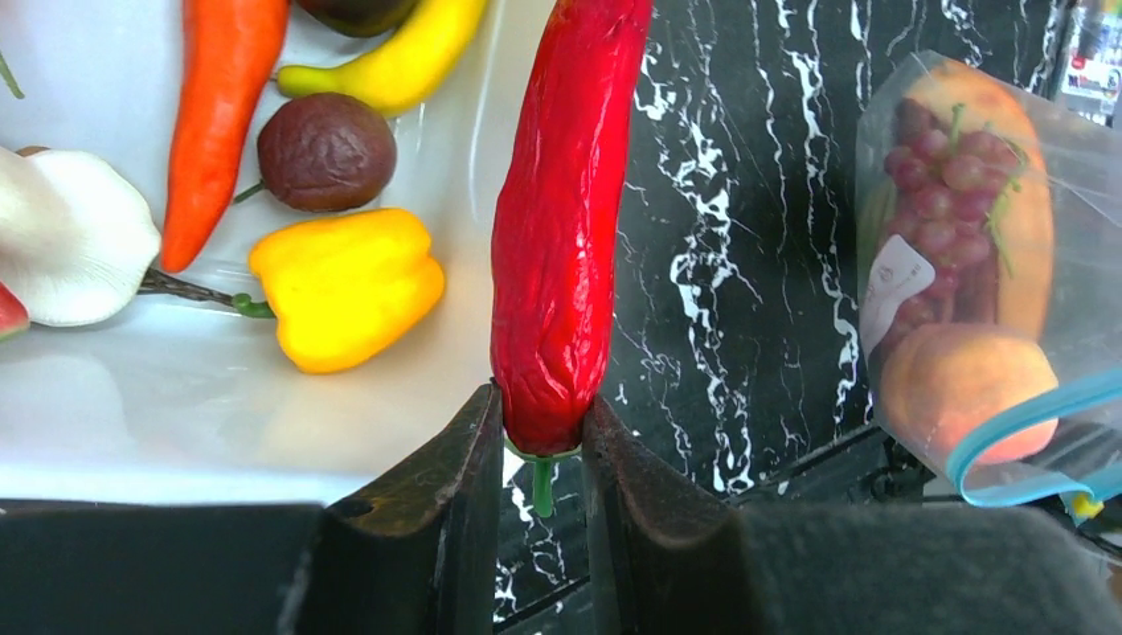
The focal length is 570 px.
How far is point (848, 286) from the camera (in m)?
0.474
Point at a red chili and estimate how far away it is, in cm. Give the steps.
Position in the image: (562, 188)
Opposite edges: (496, 215), (616, 230)
Span in pixels = sqrt((616 - 496)^2 + (230 - 215)^2) = 121 px
Physical span: about 2.7 cm
Depth = focal length * physical span / span in pixels = 570 * 2.7 / 121 = 12.7 cm
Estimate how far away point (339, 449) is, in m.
0.212
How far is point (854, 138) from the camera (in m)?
0.440
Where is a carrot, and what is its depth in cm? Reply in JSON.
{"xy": [224, 65], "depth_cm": 23.9}
